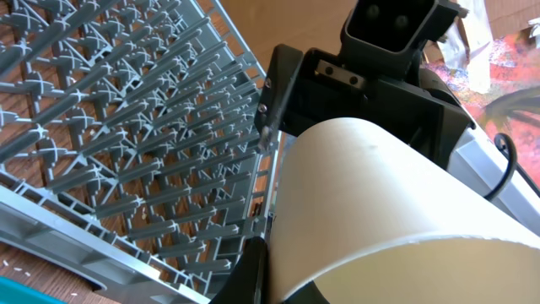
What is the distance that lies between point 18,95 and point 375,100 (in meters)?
0.35

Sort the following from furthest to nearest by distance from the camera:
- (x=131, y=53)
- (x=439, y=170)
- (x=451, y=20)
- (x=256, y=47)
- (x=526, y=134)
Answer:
(x=526, y=134) > (x=256, y=47) > (x=131, y=53) > (x=451, y=20) > (x=439, y=170)

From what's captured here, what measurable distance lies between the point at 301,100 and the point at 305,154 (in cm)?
12.3

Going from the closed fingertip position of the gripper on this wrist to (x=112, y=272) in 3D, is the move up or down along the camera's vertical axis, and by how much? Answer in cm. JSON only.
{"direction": "down", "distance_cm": 8.3}

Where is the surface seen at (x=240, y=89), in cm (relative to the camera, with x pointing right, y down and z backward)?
(-6.9, -14.3, -61.8)

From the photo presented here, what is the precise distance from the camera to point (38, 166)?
284 mm

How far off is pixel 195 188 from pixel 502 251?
41.7 centimetres

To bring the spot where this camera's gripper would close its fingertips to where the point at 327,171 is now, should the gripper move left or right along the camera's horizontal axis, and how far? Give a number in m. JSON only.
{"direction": "right", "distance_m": 0.020}

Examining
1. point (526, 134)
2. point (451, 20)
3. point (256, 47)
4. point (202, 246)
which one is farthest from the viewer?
point (526, 134)

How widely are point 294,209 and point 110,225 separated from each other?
332 millimetres

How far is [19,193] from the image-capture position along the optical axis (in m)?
0.26

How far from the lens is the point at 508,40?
86.0 cm

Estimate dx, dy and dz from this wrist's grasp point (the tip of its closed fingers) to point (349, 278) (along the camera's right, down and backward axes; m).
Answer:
(0.033, 0.017, -0.016)

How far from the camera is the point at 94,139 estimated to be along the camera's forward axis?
1.071ft

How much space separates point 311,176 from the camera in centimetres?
9.4

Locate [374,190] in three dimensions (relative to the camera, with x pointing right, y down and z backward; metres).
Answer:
(0.027, 0.010, -0.073)

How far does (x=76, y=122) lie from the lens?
0.32 m

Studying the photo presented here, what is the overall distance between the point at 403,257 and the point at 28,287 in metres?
0.32

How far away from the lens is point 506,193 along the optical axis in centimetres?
29.8

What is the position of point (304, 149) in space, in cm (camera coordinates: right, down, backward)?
(1.4, -0.1, -11.7)

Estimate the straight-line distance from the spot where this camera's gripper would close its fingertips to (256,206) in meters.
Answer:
0.43

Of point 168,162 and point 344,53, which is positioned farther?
point 168,162

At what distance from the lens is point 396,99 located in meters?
0.19

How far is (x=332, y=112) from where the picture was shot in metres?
0.22

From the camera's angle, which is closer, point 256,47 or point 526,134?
point 256,47

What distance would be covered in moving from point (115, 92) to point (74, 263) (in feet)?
0.75

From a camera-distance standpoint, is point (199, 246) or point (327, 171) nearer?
point (327, 171)
